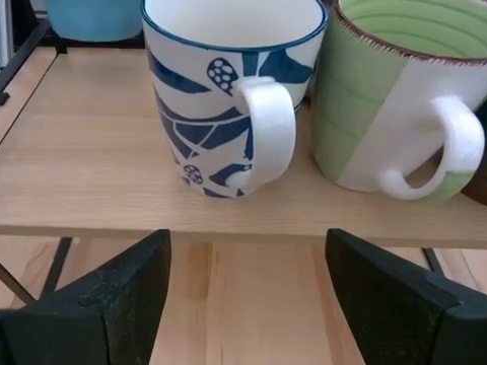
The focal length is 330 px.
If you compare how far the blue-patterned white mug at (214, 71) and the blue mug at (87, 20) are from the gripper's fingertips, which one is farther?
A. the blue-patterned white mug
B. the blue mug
B.
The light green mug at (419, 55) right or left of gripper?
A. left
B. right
B.
